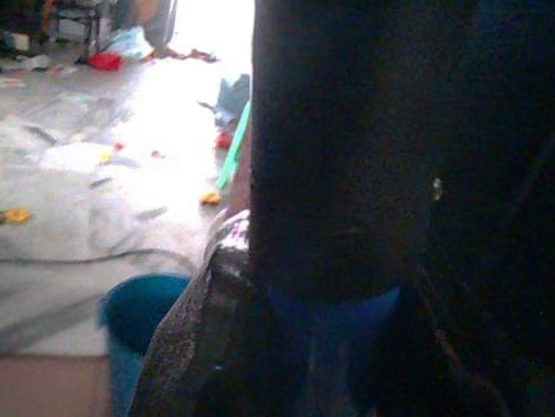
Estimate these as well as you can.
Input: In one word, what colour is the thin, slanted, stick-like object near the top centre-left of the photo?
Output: Green
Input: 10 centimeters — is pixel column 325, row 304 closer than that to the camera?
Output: Yes.
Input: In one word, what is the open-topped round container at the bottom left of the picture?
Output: Bucket
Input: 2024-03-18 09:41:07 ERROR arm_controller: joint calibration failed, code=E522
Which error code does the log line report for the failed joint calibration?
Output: The log line reports error code E522.
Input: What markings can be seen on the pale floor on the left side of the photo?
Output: The pale floor has darker grey streaks and patches on it.
